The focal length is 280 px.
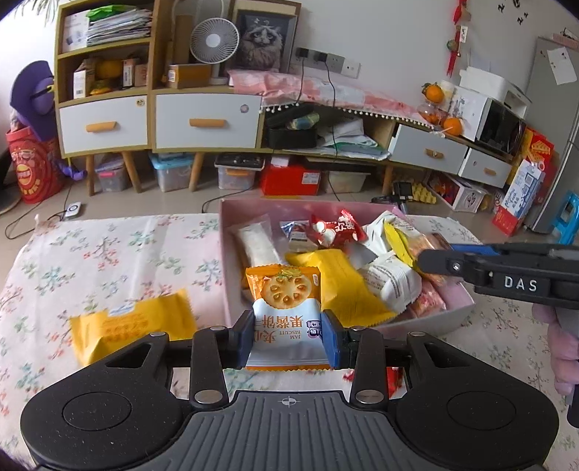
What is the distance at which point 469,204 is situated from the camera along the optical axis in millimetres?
1354

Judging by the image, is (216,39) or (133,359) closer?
(133,359)

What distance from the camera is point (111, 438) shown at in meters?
0.036

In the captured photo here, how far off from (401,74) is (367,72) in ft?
0.631

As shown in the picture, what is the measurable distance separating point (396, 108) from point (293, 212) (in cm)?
95.5

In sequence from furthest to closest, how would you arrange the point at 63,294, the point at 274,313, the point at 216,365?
the point at 63,294 > the point at 274,313 > the point at 216,365

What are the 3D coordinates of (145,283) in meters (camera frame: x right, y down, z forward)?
(-0.151, 0.049, 0.258)

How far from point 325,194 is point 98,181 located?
0.969m

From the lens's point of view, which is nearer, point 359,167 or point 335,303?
point 335,303

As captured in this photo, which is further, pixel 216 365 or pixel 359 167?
pixel 359 167

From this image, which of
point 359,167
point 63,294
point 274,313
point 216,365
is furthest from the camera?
point 359,167

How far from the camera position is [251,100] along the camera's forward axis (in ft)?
2.800

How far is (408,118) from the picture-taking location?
1.012 m

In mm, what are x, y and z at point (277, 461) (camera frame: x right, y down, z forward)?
(-2, 42, 38)

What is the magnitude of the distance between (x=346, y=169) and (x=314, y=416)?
3.777 ft

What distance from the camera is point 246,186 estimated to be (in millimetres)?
1090

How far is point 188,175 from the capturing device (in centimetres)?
102.3

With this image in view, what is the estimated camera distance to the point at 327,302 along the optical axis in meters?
0.222

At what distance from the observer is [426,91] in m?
1.151

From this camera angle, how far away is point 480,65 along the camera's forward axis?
3.696 feet

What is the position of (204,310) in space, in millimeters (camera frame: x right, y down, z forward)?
(-81, 70, 247)

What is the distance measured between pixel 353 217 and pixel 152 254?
10.45 inches

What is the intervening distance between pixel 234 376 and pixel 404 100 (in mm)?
1461
